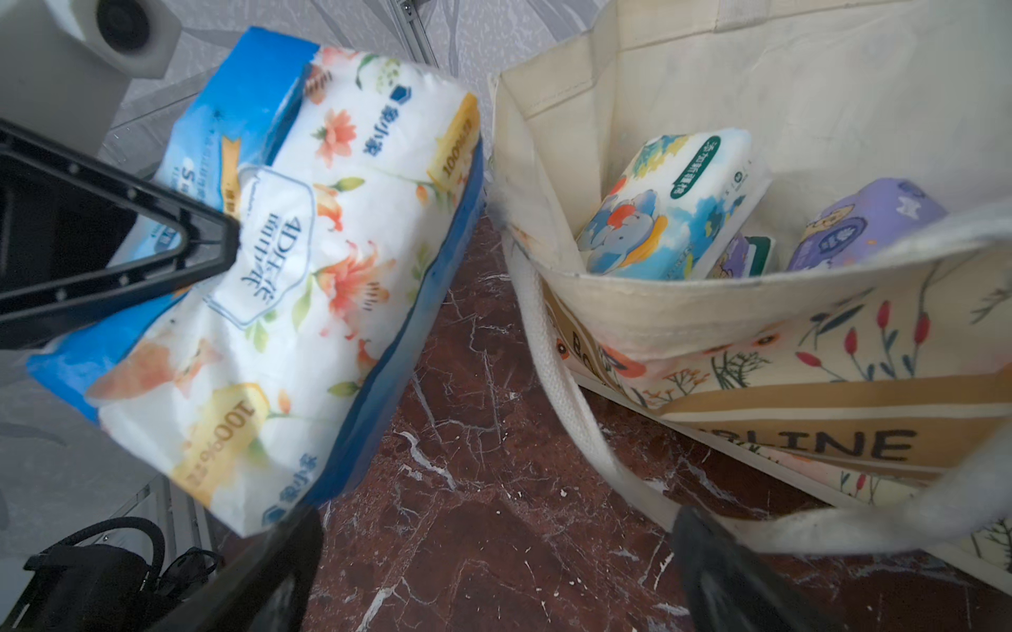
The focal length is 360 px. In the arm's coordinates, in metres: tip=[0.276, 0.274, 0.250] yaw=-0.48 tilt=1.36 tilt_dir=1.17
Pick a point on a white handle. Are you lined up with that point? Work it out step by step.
White handle: pixel (548, 352)
Where the gripper would land, going straight down: below the image
Gap right in the image ≈ 0.016 m
Gap up in the image ≈ 0.080 m
Image right, in the arm's axes = (cos(yaw), sin(yaw)) = (cos(-0.48), sin(-0.48)) = (0.887, -0.462)
Image up, in the arm's axes = (-sin(yaw), cos(yaw)) = (0.462, 0.887)
Move = gap right · image right + gap up · image up = 0.016 · (0.887, -0.462) + 0.080 · (0.462, 0.887) = (0.051, 0.064) m
Target = tip + move = (0.276, 0.274) + (0.051, 0.064) = (0.327, 0.338) m
Distance to move = √(0.051² + 0.064²) = 0.082 m
Lined up (within 0.02 m)? 0.082 ≥ 0.02, so no
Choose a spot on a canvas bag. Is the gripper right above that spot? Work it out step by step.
Canvas bag: pixel (767, 395)
Where the gripper would land, going straight down: below the image
Gap right in the image ≈ 0.114 m
Gap up in the image ≈ 0.077 m
Image right, in the arm's axes = (cos(yaw), sin(yaw)) = (cos(-0.48), sin(-0.48)) = (0.887, -0.462)
Image up, in the arm's axes = (-sin(yaw), cos(yaw)) = (0.462, 0.887)
Move = gap right · image right + gap up · image up = 0.114 · (0.887, -0.462) + 0.077 · (0.462, 0.887) = (0.137, 0.016) m
Target = tip + move = (0.276, 0.274) + (0.137, 0.016) = (0.413, 0.290) m
Distance to move = √(0.137² + 0.016²) = 0.138 m
Lined up (within 0.02 m)? 0.138 ≥ 0.02, so no
